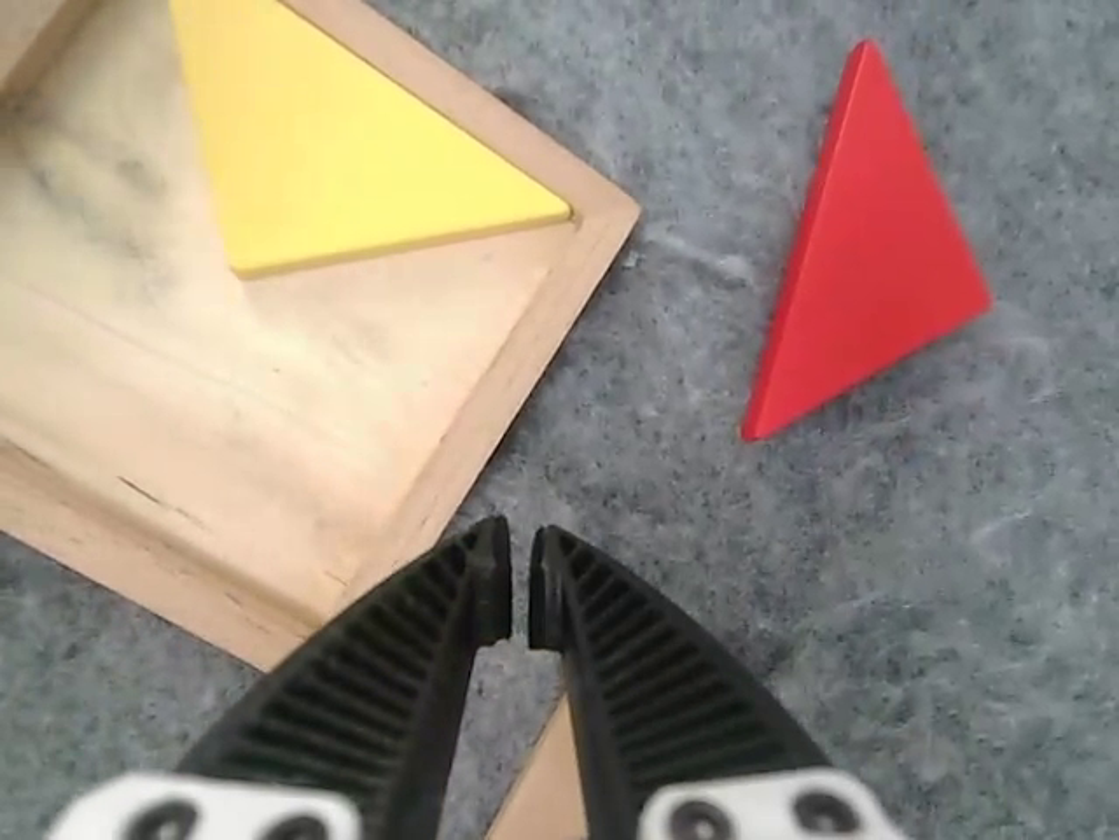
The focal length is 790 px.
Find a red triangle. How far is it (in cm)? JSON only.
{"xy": [864, 261], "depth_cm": 18.2}
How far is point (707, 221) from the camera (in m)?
0.18
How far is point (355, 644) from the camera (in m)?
0.10
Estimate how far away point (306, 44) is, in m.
0.16
